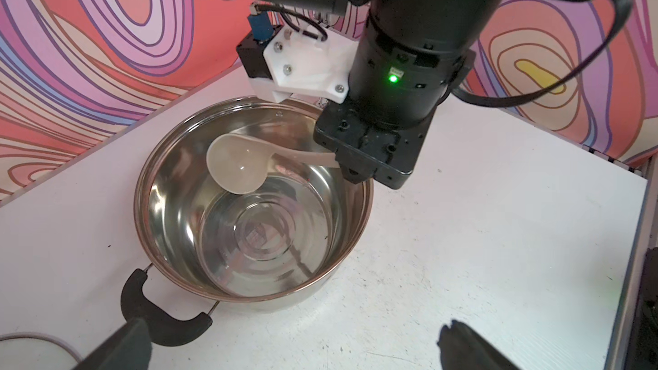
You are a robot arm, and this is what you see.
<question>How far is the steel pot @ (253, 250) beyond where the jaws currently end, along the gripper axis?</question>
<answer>0.260 metres</answer>
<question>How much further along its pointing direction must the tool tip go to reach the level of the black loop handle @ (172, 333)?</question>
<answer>0.100 metres</answer>
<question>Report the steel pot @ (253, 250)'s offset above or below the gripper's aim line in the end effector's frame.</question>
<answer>down: 0.194 metres</answer>
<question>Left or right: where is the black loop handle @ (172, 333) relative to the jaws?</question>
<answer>left</answer>
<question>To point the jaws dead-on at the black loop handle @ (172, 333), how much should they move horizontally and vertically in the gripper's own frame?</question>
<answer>left: 0.100 metres, then down: 0.135 metres</answer>
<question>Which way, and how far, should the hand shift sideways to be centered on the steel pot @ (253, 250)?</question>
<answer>left: 0.058 metres</answer>
